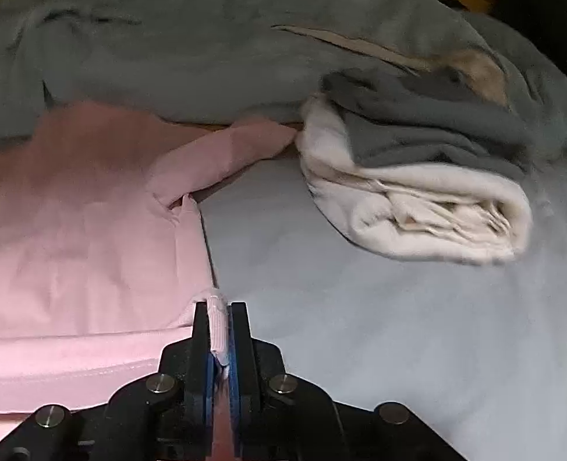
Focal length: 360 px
Note to self: check how much farther the spot at x=352, y=181 is from the camera than the spot at x=258, y=271.
3.4 centimeters
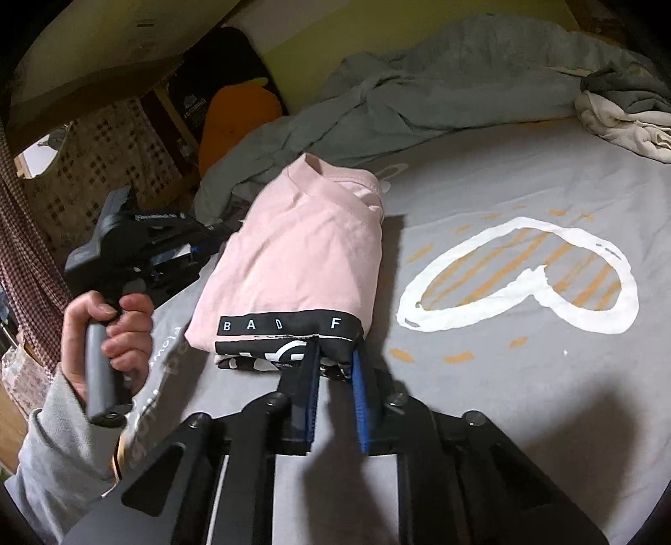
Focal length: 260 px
Note to self: check how much farther the spot at x=435, y=269 is from the camera than the spot at x=331, y=318.
2.9 centimeters
